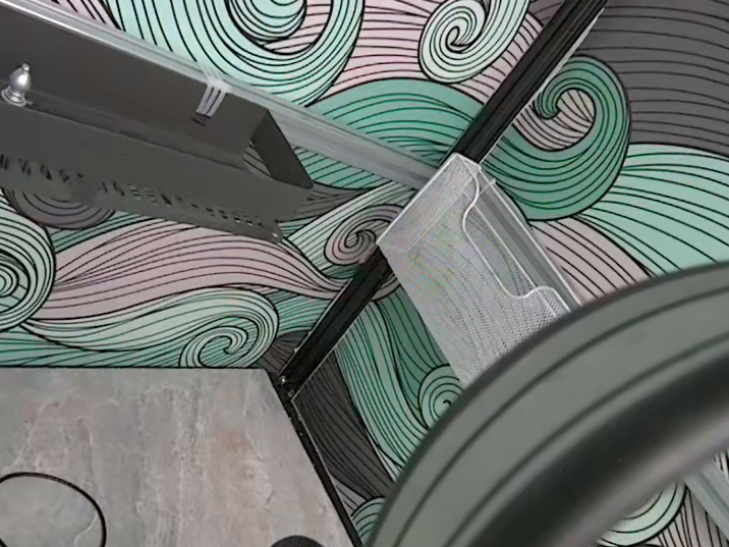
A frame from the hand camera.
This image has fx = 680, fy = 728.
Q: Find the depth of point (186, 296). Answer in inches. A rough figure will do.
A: 35 inches
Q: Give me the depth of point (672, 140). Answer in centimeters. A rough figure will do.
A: 77 centimeters
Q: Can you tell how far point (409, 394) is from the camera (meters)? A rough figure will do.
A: 0.97 meters
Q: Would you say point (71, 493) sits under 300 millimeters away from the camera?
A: no
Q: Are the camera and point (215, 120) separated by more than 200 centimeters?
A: no
